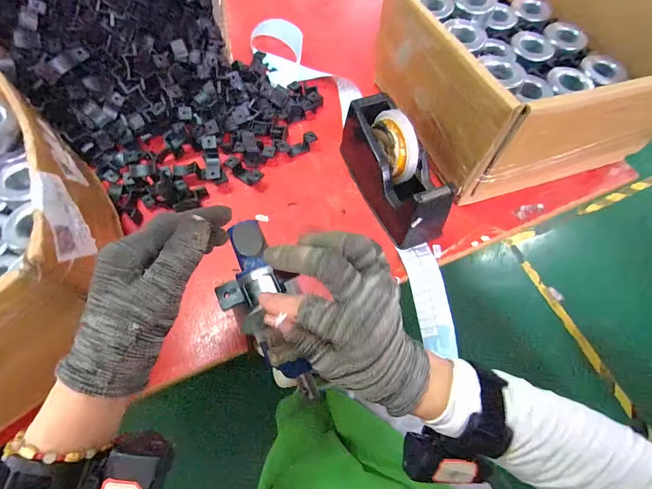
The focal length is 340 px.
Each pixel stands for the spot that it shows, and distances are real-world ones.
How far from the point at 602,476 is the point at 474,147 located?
33.1cm

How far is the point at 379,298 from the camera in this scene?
232mm

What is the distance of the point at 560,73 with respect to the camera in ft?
1.46

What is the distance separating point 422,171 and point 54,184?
401mm

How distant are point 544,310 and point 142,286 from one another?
144.6 centimetres

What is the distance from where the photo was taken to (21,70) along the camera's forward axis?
1.512 ft

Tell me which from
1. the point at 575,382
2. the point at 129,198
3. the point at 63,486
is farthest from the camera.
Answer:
the point at 575,382

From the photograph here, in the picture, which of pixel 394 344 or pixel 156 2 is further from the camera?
pixel 156 2

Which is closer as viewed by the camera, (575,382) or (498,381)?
(498,381)

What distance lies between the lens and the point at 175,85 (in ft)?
1.70

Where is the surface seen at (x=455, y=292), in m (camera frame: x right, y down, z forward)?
(0.574, 0.212, 1.490)

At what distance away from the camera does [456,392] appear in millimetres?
254

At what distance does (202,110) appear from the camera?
51.8 centimetres

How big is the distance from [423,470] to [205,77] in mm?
577

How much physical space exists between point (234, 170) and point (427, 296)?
33.3 cm

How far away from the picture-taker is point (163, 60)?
1.681 feet

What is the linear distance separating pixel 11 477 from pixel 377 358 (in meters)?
0.22

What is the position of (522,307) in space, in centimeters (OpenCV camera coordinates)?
(77.4, 24.7, 132.3)

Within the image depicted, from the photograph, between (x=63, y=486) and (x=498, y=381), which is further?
(x=498, y=381)

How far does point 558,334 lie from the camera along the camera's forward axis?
1.25 meters

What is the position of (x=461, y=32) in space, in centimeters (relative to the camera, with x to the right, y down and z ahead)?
(17.3, -27.2, 43.0)

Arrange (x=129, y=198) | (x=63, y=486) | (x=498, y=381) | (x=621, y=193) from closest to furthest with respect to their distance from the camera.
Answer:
(x=63, y=486) < (x=498, y=381) < (x=129, y=198) < (x=621, y=193)

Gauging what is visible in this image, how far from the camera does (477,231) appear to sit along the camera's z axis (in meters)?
0.47
